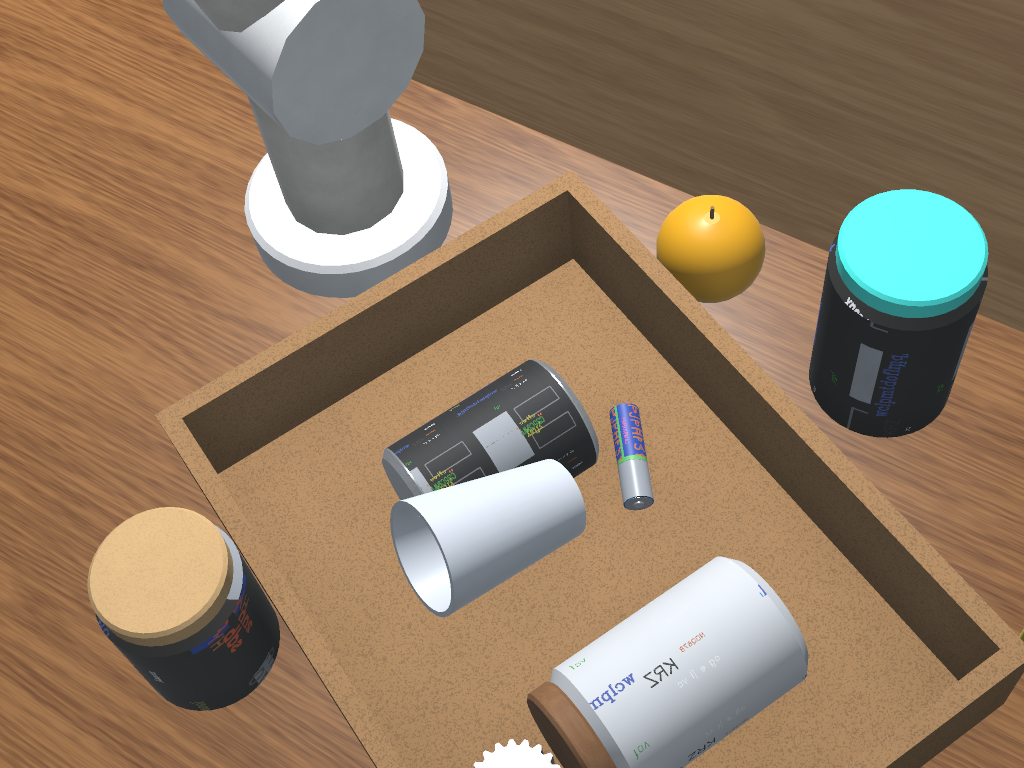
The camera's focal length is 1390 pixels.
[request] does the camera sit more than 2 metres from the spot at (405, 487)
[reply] no
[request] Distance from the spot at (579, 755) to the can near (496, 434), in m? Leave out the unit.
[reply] 0.189
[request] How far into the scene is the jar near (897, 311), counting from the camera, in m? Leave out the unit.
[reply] 0.736
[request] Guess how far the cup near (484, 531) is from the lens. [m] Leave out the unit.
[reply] 0.722
